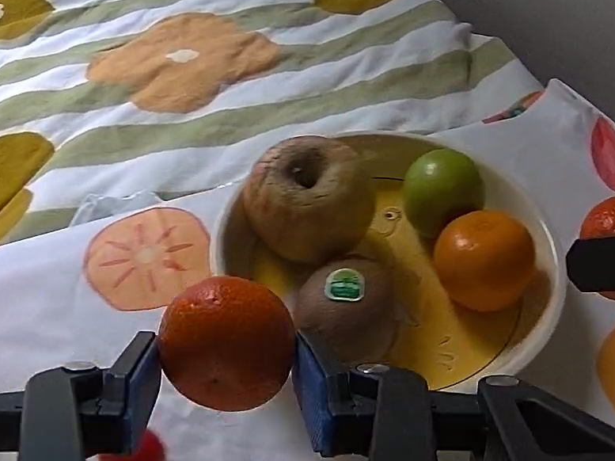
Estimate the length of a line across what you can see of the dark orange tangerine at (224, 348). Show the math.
Actual size ~ 3.4 cm
Edges: (216, 410), (235, 277)
Size in the image = sqrt((235 - 216)**2 + (410 - 277)**2) = 134 px
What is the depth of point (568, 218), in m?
0.37
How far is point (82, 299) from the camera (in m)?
0.35
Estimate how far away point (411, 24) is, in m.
0.89
